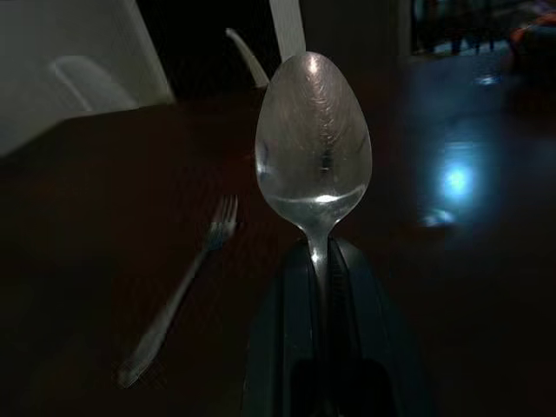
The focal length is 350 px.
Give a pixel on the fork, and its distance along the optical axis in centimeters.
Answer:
[182,287], 24.8 centimeters

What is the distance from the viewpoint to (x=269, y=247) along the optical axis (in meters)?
0.26

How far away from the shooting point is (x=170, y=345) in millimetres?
211

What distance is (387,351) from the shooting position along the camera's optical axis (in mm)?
69

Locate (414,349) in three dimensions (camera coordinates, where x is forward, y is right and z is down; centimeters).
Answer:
(7.0, 2.7, 2.8)

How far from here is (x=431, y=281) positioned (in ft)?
0.68

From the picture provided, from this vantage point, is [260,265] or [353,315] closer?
[353,315]

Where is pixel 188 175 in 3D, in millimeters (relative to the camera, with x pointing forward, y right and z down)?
(395, -100, -33)

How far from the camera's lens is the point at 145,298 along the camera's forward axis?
0.25 metres

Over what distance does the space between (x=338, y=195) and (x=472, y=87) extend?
401mm

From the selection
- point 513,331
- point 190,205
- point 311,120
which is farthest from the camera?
point 190,205

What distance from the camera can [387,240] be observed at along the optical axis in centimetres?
24.2

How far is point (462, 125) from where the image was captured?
356mm

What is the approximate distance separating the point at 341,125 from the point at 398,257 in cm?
13.3

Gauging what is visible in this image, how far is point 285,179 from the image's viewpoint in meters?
0.12

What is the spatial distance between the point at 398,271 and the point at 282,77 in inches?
5.64

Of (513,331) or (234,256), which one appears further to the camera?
(234,256)

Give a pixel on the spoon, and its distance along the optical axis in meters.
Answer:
(313, 144), 0.119 meters
